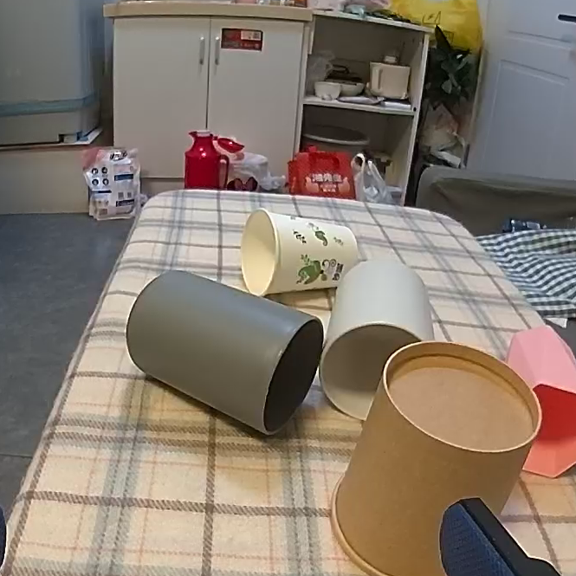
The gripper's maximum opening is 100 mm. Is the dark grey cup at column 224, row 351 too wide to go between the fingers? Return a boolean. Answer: False
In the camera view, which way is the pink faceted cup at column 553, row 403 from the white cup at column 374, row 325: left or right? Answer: Right
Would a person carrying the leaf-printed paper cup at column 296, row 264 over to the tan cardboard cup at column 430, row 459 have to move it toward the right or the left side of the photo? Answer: Right
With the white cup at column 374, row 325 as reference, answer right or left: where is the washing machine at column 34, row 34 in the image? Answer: Left
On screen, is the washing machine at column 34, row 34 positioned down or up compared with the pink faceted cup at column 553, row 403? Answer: Up
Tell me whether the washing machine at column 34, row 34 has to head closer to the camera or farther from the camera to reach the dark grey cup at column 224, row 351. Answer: Closer
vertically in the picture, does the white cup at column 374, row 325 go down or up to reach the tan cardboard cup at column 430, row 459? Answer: Down
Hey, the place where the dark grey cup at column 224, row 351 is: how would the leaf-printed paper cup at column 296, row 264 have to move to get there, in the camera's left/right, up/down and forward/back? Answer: 56 mm to the left; 67 mm down; 126 mm back
